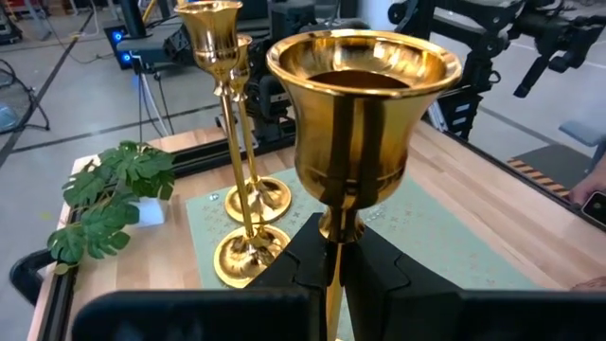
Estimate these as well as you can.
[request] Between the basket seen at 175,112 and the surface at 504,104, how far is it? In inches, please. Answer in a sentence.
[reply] No basket in view, so I can't say.
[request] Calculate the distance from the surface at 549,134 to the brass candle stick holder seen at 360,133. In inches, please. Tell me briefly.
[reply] About 109.1 in.
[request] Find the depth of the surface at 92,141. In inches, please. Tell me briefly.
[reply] Close to 94.5 in.
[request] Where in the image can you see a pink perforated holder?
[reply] There isn't a pink perforated holder in this view.
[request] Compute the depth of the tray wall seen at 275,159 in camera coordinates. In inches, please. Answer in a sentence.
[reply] I don't see any tray wall in this image.
